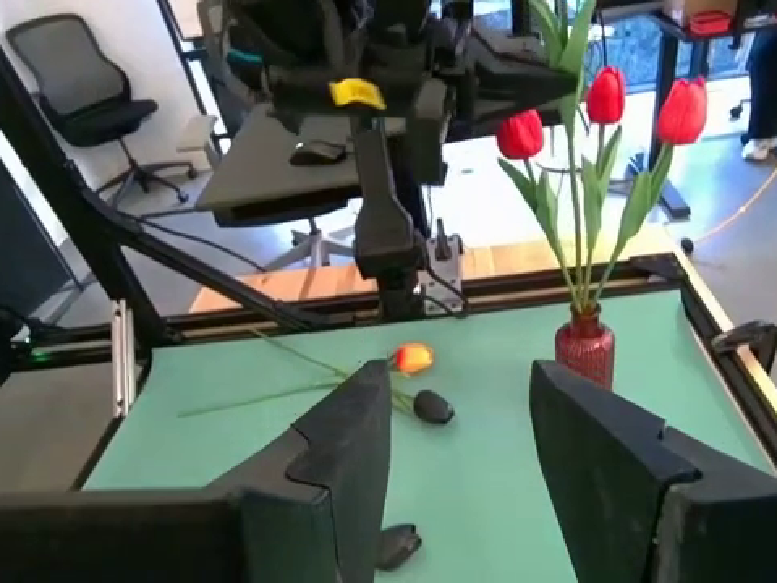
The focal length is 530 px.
What direction should the gripper shift laterally to get farther from the red flower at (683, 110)?
left
To be placed on the red flower, does the red vase have to go down or up in the frame?
up
Should the gripper move right or left so that it ends up closer to the red vase?
right
